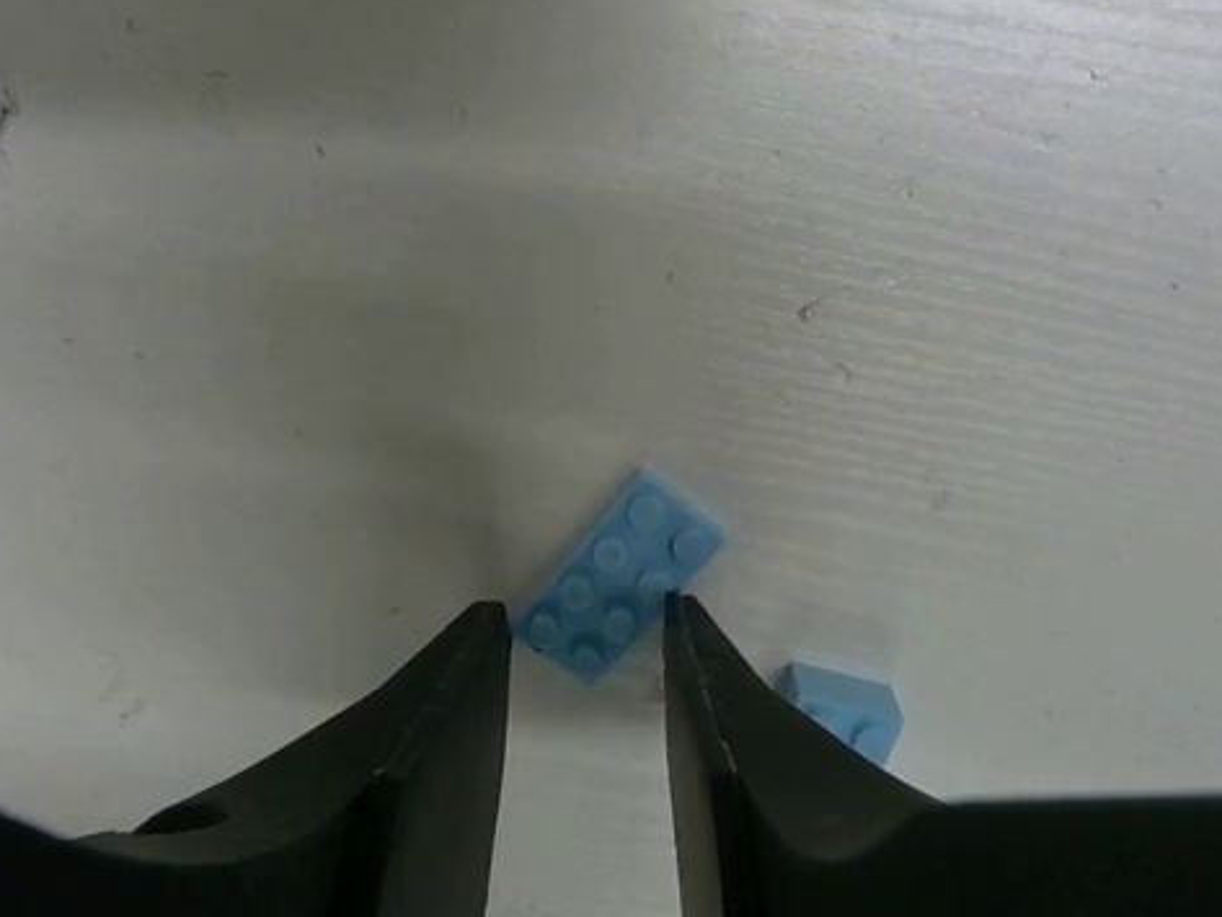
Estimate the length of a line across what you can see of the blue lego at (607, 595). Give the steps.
True size ≈ 3.2 cm
Edges: (554, 660), (686, 501)
Size in the image = √((686 - 554)² + (660 - 501)²) = 207 px
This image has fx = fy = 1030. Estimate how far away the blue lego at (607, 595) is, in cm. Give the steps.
Distance = focal length × true size / size in the image = 1030 × 3.2 / 207 = 15.9 cm
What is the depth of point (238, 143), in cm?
13.2
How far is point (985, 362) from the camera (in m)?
0.137
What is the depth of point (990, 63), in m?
0.125
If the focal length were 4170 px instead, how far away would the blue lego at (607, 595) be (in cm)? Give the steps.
Distance = focal length × true size / size in the image = 4170 × 3.2 / 207 = 64.5 cm
